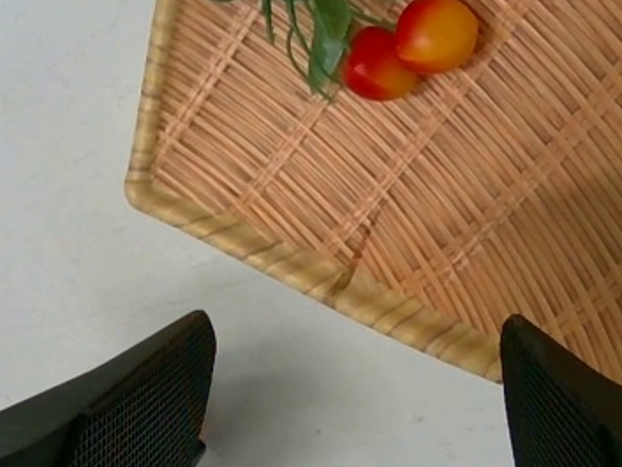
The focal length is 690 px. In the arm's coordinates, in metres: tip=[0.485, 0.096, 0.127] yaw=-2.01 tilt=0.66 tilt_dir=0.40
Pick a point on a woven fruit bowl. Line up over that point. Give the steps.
Woven fruit bowl: pixel (561, 221)
Going straight down, the gripper lands at: (516, 183)
Offset right in the picture ~ 0.018 m
Offset up in the picture ~ -0.007 m
Picture right, in the arm's axes = (cos(yaw), sin(yaw)) = (cos(-2.01), sin(-2.01)) = (-0.425, -0.905)
Picture up, in the arm's axes = (-sin(yaw), cos(yaw)) = (0.905, -0.425)
Move = offset right * picture right + offset up * picture up = 0.018 * (-0.425, -0.905) + (-0.007) * (0.905, -0.425) = (-0.014, -0.013) m
Target = tip + move = (0.485, 0.096) + (-0.014, -0.013) = (0.471, 0.083) m
Distance to move = sqrt((-0.014)**2 + (-0.013)**2) = 0.019 m
Already lined up (within 0.02 m)? 0.019 < 0.02, so yes
